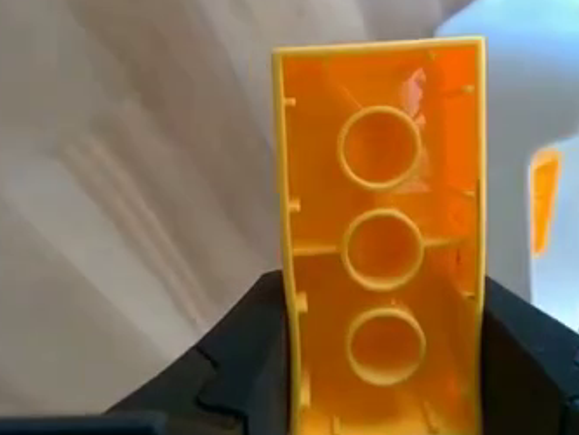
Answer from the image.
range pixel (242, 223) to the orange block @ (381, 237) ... 5.1 in
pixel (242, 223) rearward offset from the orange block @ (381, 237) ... 4.9 in
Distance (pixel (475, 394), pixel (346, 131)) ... 1.8 in
